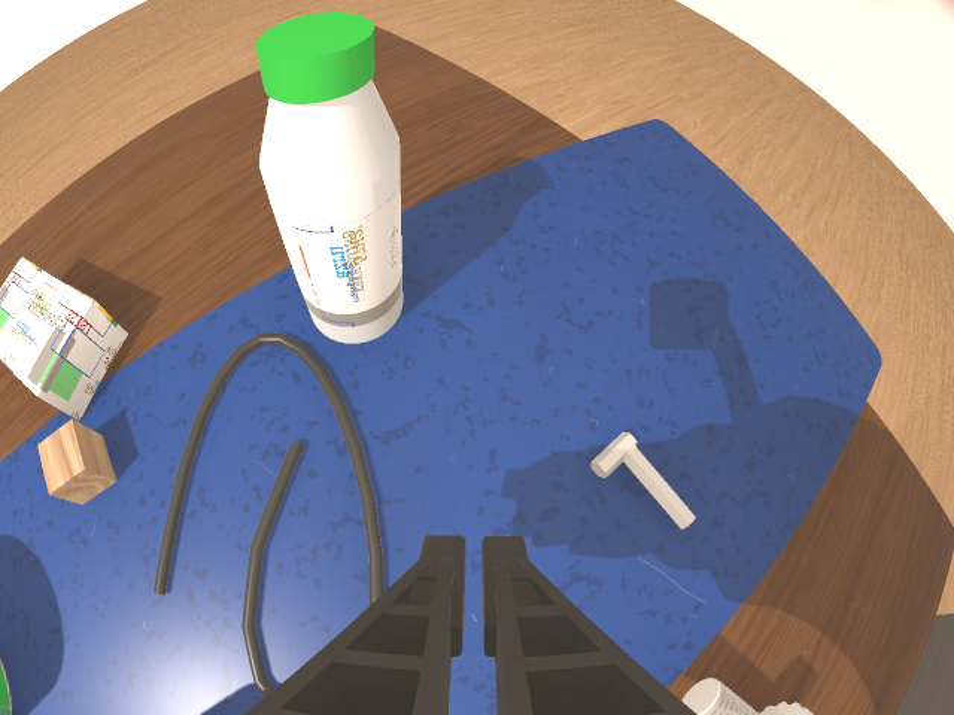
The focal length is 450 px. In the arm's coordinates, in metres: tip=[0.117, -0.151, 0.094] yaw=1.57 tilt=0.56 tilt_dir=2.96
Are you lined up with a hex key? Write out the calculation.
Hex key: pixel (643, 474)
Spot straight below the gripper: (458, 552)
Offset right in the picture ≈ 0.076 m
Offset up in the picture ≈ 0.030 m
Picture right, in the arm's axes = (cos(yaw), sin(yaw)) = (cos(1.57), sin(1.57)) = (0.001, 1.000)
Picture up, in the arm's axes = (-sin(yaw), cos(yaw)) = (-1.000, 0.001)
Move = offset right · picture right + offset up · picture up = 0.076 · (0.001, 1.000) + 0.030 · (-1.000, 0.001) = (-0.030, 0.076) m
Target = tip + move = (0.117, -0.151) + (-0.030, 0.076) = (0.087, -0.075) m
Distance to move = √((-0.030)² + 0.076²) = 0.082 m
Lined up (within 0.02 m)? 0.082 ≥ 0.02, so no
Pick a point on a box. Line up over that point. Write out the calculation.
Box: pixel (55, 337)
Spot straight below the gripper: (458, 552)
Offset right in the picture ≈ -0.185 m
Offset up in the picture ≈ 0.063 m
Picture right, in the arm's axes = (cos(yaw), sin(yaw)) = (cos(1.57), sin(1.57)) = (0.001, 1.000)
Picture up, in the arm's axes = (-sin(yaw), cos(yaw)) = (-1.000, 0.001)
Move = offset right · picture right + offset up · picture up = -0.185 · (0.001, 1.000) + 0.063 · (-1.000, 0.001) = (-0.063, -0.185) m
Target = tip + move = (0.117, -0.151) + (-0.063, -0.185) = (0.054, -0.336) m
Distance to move = √((-0.063)² + (-0.185)²) = 0.195 m
Lined up already (within 0.02 m)? 0.195 ≥ 0.02, so no
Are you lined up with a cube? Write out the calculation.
Cube: pixel (76, 464)
Spot straight below the gripper: (458, 552)
Offset right in the picture ≈ -0.158 m
Offset up in the picture ≈ 0.012 m
Picture right, in the arm's axes = (cos(yaw), sin(yaw)) = (cos(1.57), sin(1.57)) = (0.001, 1.000)
Picture up, in the arm's axes = (-sin(yaw), cos(yaw)) = (-1.000, 0.001)
Move = offset right · picture right + offset up · picture up = -0.158 · (0.001, 1.000) + 0.012 · (-1.000, 0.001) = (-0.012, -0.158) m
Target = tip + move = (0.117, -0.151) + (-0.012, -0.158) = (0.105, -0.309) m
Distance to move = √((-0.012)² + (-0.158)²) = 0.158 m
Lined up (within 0.02 m)? 0.158 ≥ 0.02, so no
